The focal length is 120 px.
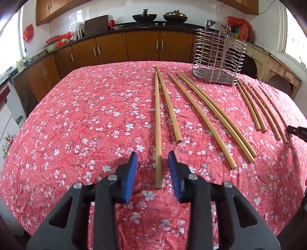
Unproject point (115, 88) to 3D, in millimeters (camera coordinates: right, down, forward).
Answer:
(-78, -78, 232)

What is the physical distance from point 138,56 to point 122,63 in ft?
3.371

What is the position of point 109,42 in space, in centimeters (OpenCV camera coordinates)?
(-49.5, -93.1, 103.7)

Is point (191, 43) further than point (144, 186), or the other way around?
point (191, 43)

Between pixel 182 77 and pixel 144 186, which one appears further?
pixel 182 77

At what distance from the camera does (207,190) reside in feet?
0.200

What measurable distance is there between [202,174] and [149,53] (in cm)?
136.6

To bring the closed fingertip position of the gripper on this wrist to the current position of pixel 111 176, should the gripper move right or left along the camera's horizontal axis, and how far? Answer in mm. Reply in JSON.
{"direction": "left", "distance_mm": 30}

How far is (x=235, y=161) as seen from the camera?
0.119m

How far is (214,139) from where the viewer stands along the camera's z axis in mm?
144

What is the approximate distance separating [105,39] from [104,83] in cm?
122.2

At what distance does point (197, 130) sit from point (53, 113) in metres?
0.272

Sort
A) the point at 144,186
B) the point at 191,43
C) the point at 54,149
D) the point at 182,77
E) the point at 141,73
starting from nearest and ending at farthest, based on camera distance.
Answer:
1. the point at 144,186
2. the point at 54,149
3. the point at 182,77
4. the point at 141,73
5. the point at 191,43

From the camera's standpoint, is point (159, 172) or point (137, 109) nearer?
point (159, 172)

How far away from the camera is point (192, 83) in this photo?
241 millimetres

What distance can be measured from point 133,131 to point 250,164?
0.168 meters

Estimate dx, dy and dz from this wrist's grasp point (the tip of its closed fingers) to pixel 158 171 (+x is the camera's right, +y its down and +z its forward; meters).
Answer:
(0.005, 0.013, -0.017)

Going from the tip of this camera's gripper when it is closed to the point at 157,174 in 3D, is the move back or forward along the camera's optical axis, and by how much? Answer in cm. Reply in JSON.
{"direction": "back", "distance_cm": 1.9}

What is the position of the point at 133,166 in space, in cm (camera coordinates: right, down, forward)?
(-1.7, 3.6, 9.7)

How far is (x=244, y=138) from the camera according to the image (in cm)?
13.6

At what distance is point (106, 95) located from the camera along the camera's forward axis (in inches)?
8.34

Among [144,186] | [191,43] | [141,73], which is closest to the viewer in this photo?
[144,186]

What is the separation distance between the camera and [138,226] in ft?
0.253

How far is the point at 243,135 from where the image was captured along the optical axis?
14.7 cm

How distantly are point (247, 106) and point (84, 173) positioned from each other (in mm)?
314

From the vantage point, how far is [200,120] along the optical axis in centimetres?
16.7

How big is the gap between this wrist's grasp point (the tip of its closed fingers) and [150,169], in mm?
17
